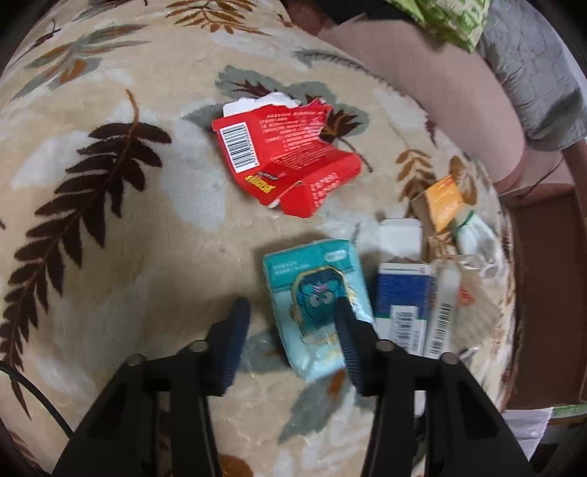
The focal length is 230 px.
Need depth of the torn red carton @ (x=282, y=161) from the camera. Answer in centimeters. That's 13.9 centimetres.
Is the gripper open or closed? It is open.
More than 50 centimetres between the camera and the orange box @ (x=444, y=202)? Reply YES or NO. NO
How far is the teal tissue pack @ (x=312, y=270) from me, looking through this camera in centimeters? 12.4 centimetres or so.
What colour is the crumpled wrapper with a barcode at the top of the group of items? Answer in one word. Red
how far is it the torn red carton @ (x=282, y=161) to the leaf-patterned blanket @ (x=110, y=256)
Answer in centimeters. Around 11.8 centimetres.
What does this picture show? A black two-fingered gripper reaches over a leaf-patterned cloth with a teal packet, a crumpled red package and several other small items on it.
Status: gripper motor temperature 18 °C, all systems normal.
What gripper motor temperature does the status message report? 18 °C
